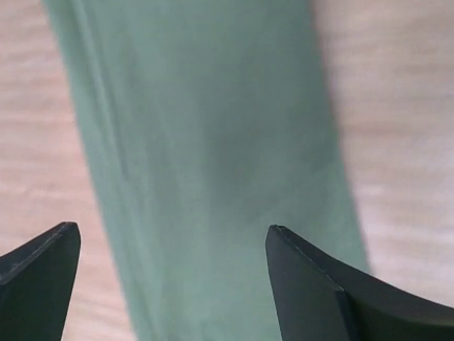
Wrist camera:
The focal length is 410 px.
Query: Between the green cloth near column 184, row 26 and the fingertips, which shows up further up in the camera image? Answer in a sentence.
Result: In the camera image, the green cloth near column 184, row 26 appears further up.
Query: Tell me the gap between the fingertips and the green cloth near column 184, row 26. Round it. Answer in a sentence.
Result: It's 6 inches.
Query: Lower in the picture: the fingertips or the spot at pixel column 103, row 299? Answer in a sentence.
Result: In the picture, the spot at pixel column 103, row 299 appears lower than the fingertips.
